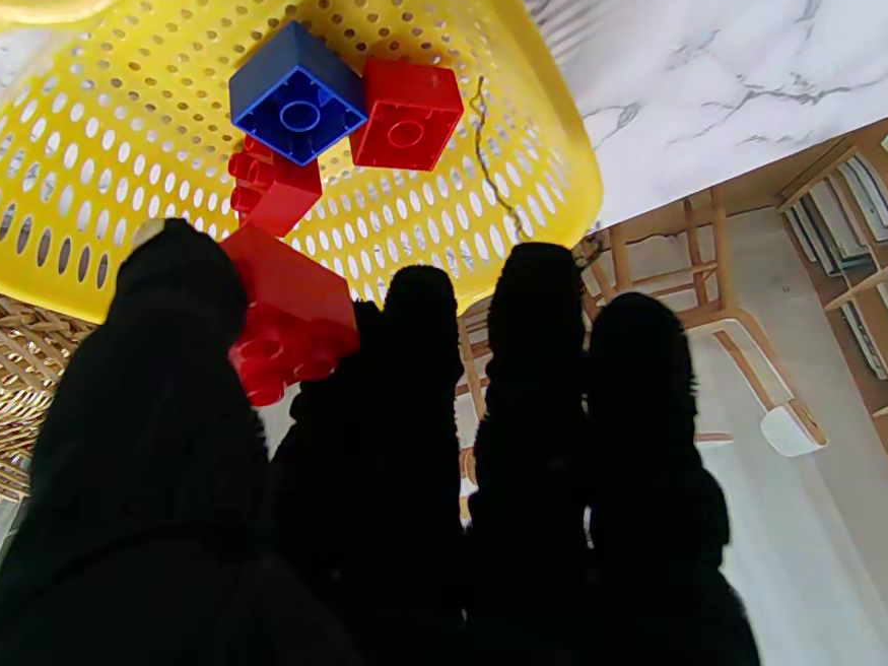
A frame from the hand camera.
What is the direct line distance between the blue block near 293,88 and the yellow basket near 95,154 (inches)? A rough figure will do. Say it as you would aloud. three inches
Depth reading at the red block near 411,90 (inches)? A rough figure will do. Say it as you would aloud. seven inches
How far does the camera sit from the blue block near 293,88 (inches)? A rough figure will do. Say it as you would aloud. seven inches
